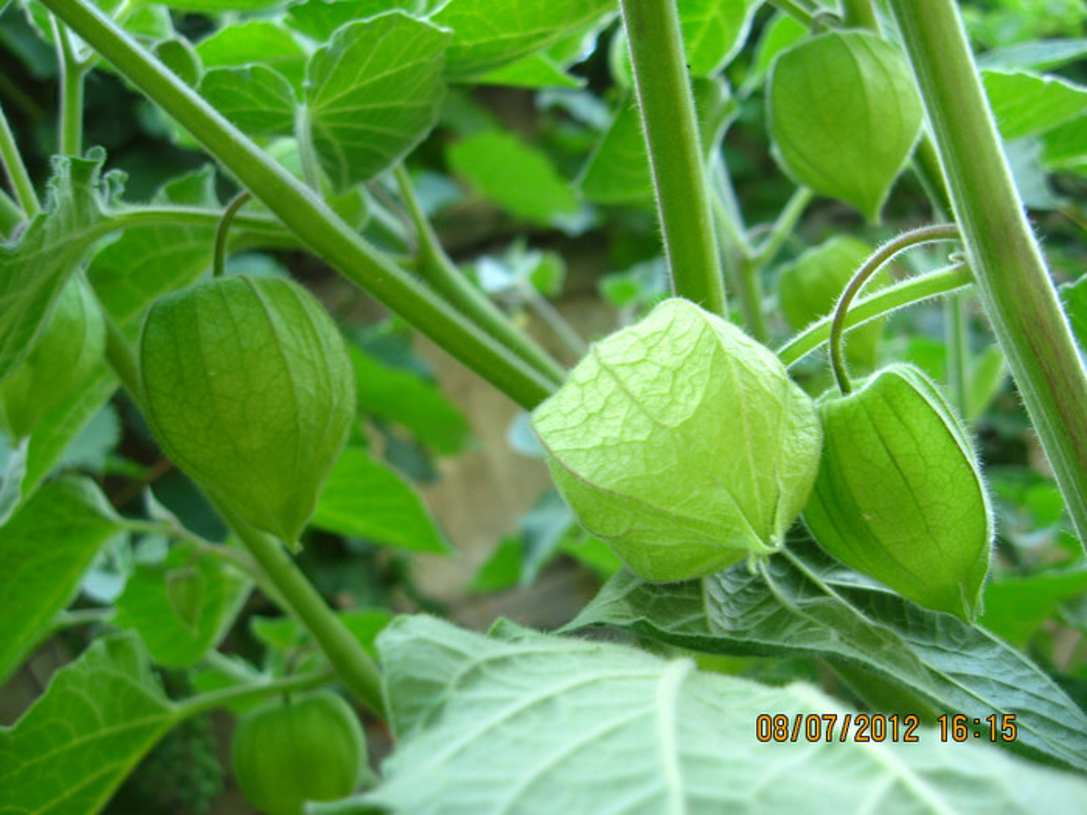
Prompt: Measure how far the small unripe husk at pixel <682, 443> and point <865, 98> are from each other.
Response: 75 mm

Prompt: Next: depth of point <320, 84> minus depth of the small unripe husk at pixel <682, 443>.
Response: 53 mm

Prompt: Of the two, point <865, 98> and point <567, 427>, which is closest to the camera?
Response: Point <567, 427>

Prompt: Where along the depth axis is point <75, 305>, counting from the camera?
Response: 260 mm

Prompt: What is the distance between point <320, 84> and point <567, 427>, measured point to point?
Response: 80 mm

